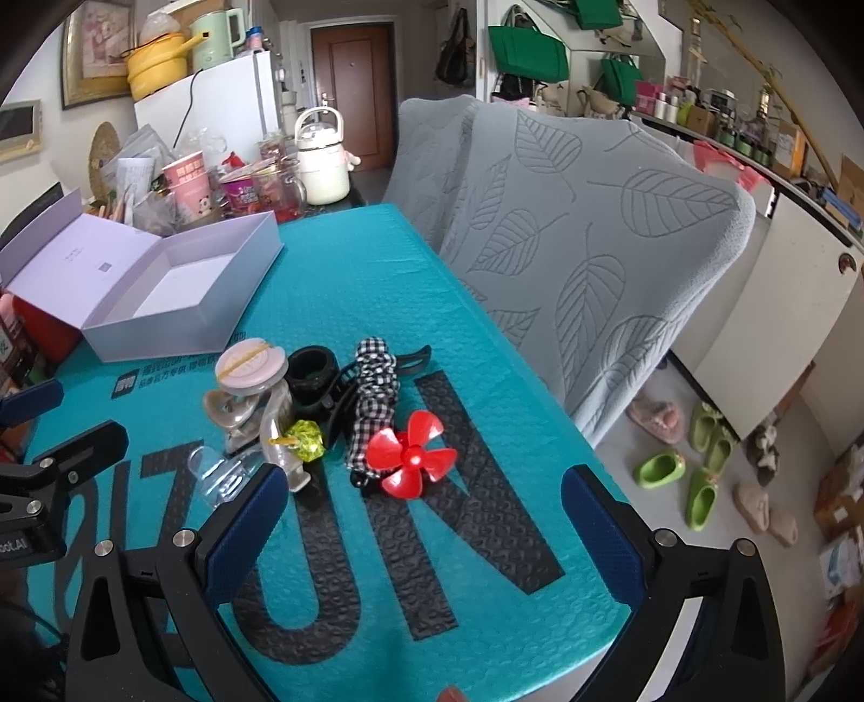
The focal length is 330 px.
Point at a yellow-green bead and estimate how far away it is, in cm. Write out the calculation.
Pixel: (305, 440)
Opposite edges: (298, 421), (316, 459)
Size in pixels = √((316 − 298)² + (459 − 421)²) = 42 px
Actual size ≈ 2.6 cm
Depth = focal length × actual size / size in pixels = 330 × 2.6 / 42 = 20.4 cm
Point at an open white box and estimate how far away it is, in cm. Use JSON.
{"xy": [179, 281], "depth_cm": 38.8}
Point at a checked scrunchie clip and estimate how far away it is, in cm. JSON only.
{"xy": [374, 397], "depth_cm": 20.2}
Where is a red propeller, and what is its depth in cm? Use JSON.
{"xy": [412, 452], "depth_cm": 18.5}
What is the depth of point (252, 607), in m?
0.138
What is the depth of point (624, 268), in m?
0.293
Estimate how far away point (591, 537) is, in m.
0.081
